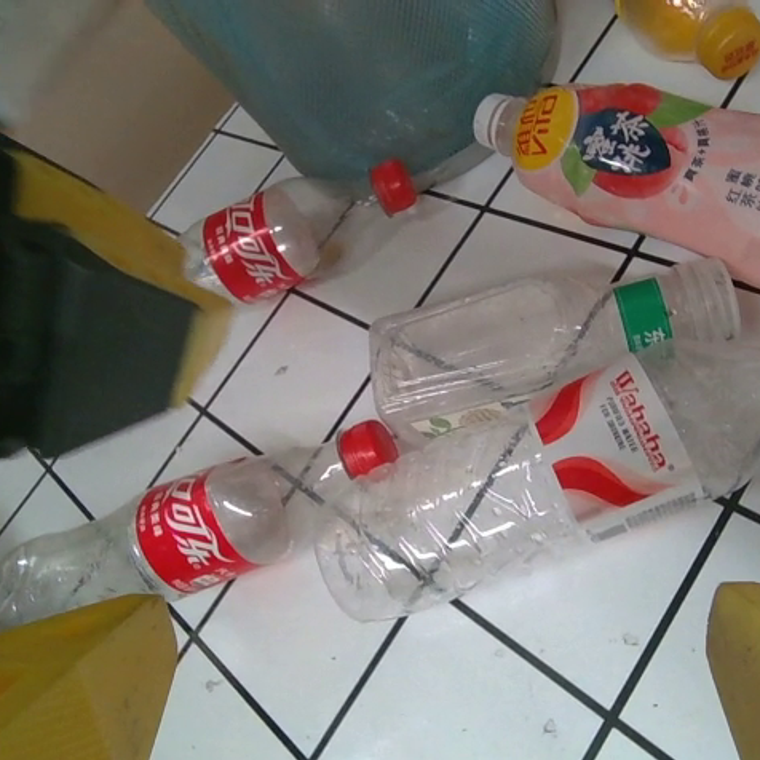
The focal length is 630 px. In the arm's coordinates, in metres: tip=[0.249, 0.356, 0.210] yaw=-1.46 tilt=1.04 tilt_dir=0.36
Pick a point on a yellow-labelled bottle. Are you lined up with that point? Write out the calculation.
Yellow-labelled bottle: at (716, 32)
Spot straight below the gripper: (630, 703)
Error right in the image ~ 0.103 m
Error up in the image ~ 0.300 m
Image right, in the arm's axes = (cos(yaw), sin(yaw)) = (cos(-1.46), sin(-1.46)) = (0.111, -0.994)
Image up, in the arm's axes = (-sin(yaw), cos(yaw)) = (0.994, 0.111)
Move = error right * image right + error up * image up = 0.103 * (0.111, -0.994) + 0.300 * (0.994, 0.111) = (0.310, -0.069) m
New position = tip + move = (0.249, 0.356) + (0.310, -0.069) = (0.559, 0.287) m
Distance to move = sqrt(0.310**2 + (-0.069)**2) = 0.318 m
Lined up (within 0.02 m)? 0.318 >= 0.02, so no
